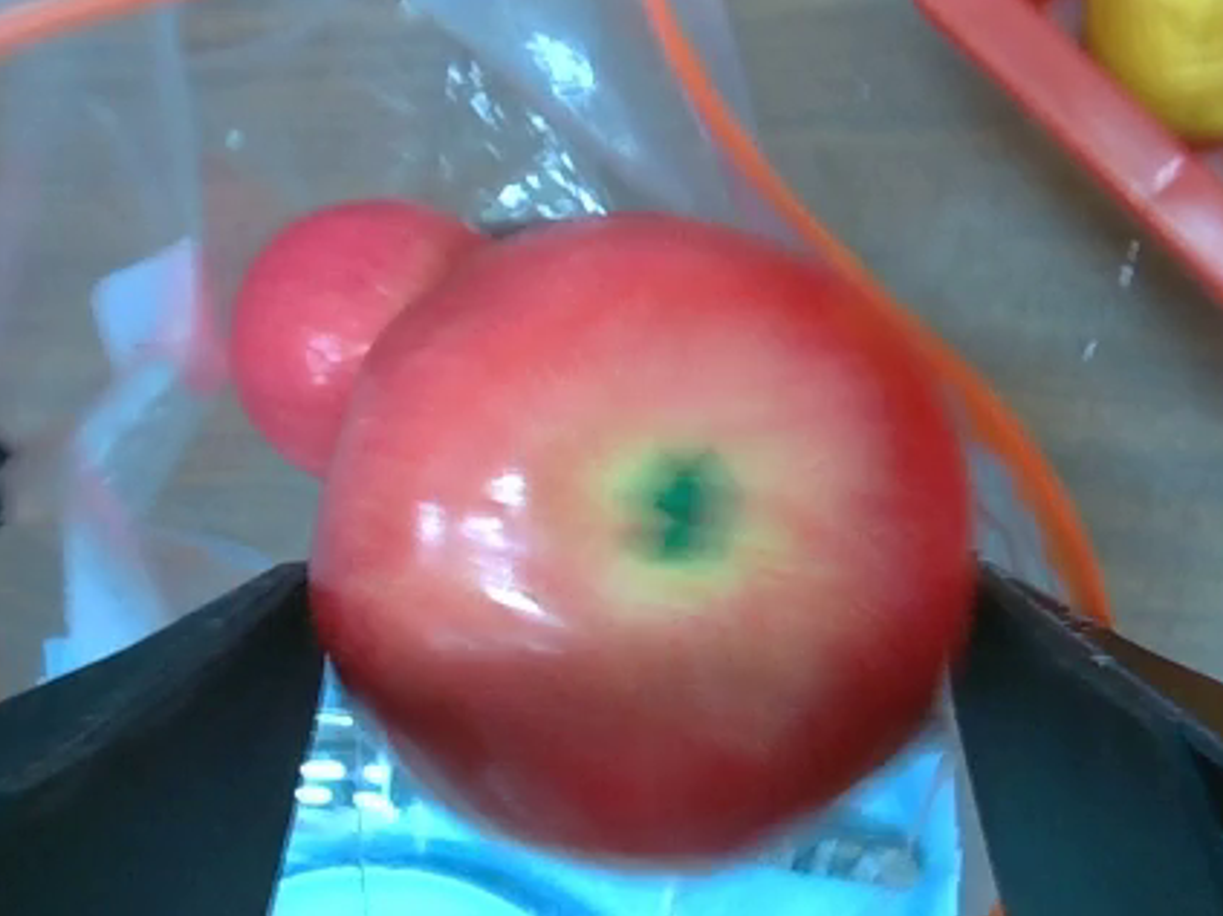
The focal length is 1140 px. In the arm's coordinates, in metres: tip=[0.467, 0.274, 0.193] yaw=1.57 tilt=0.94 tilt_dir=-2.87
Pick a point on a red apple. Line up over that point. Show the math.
Red apple: at (649, 518)
Spot straight below the gripper: (631, 585)
Offset right in the image ≈ 0.012 m
Offset up in the image ≈ 0.010 m
Image right, in the arm's axes = (cos(yaw), sin(yaw)) = (cos(1.57), sin(1.57)) = (0.001, 1.000)
Image up, in the arm's axes = (-sin(yaw), cos(yaw)) = (-1.000, 0.001)
Move = offset right × image right + offset up × image up = 0.012 × (0.001, 1.000) + 0.010 × (-1.000, 0.001) = (-0.010, 0.012) m
New position = tip + move = (0.467, 0.274) + (-0.010, 0.012) = (0.457, 0.286) m
Distance to move = √((-0.010)² + 0.012²) = 0.016 m
Lined up before the move (within 0.02 m)? 0.016 < 0.02, so yes
